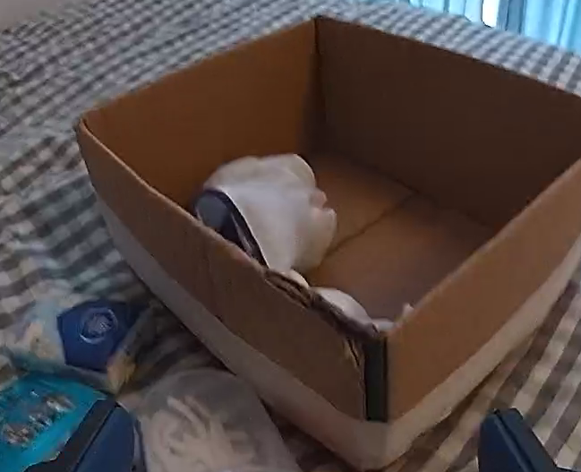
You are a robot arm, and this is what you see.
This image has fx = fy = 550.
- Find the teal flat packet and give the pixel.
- (x=4, y=443)
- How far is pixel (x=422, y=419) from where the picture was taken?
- 20.1 centimetres
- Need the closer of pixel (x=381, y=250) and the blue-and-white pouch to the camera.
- The blue-and-white pouch
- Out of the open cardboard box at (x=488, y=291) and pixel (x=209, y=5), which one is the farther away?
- Pixel (x=209, y=5)
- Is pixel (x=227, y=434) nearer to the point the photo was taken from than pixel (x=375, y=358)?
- No
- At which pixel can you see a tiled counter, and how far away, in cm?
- No tiled counter in view, so I can't say.
